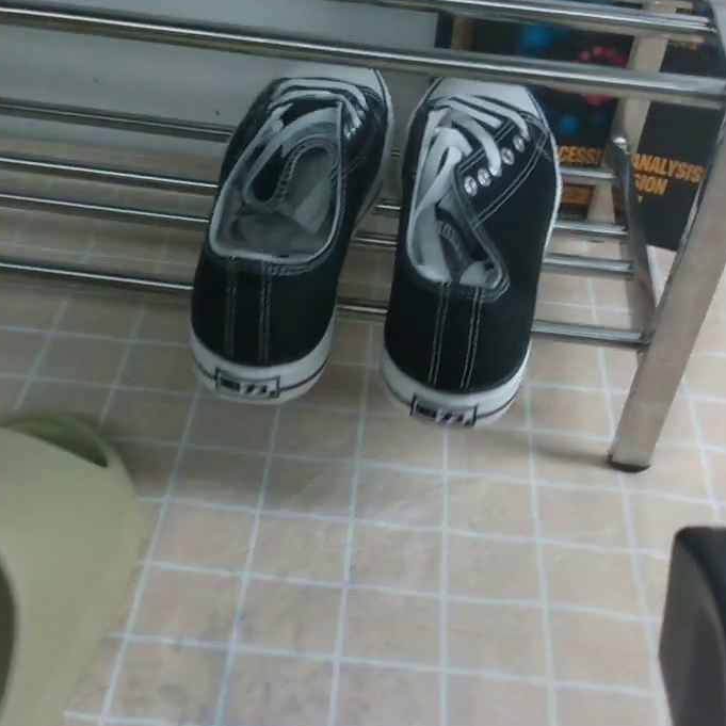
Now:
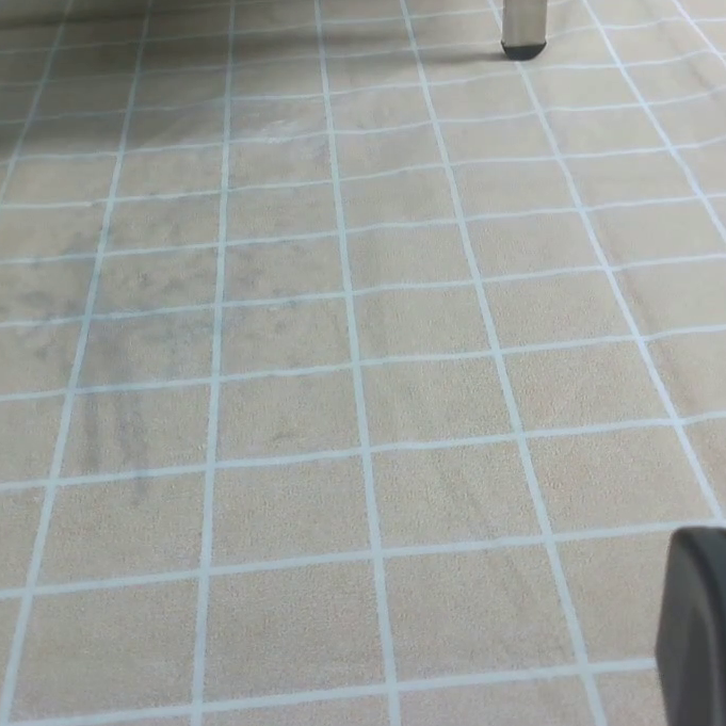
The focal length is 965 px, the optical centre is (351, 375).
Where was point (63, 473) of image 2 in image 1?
out of view
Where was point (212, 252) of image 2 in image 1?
[328, 668]
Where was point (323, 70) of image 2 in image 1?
[445, 444]
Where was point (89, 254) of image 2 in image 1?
[222, 644]
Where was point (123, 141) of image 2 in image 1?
[261, 499]
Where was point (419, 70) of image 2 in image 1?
[530, 464]
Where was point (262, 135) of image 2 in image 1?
[385, 519]
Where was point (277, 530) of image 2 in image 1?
out of view
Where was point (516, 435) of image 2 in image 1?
out of view
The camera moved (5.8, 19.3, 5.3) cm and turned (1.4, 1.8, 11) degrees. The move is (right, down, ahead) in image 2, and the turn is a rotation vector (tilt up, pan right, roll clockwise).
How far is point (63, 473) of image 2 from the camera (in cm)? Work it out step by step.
Same point in image 1: out of view, so can't triangulate
Depth ≈ 30.3 cm
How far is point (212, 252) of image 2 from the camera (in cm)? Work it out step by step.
Same point in image 1: (328, 668)
Lens distortion: small
Without the rotation = (328, 668) rotated by (-1.4, -1.8, -11) degrees = (357, 696)
Disparity in y = 696 - 252 = 444 px
Pixels from centre = 696 - 375 = 321 px
Depth = (focal length · move down - pixels from centre · move ahead) / disparity = (965 · 19.3 - 321 · 5.3) / 444 = (18624.5 - 1701.3) / 444 = 16923.2 / 444 = 38.1 cm
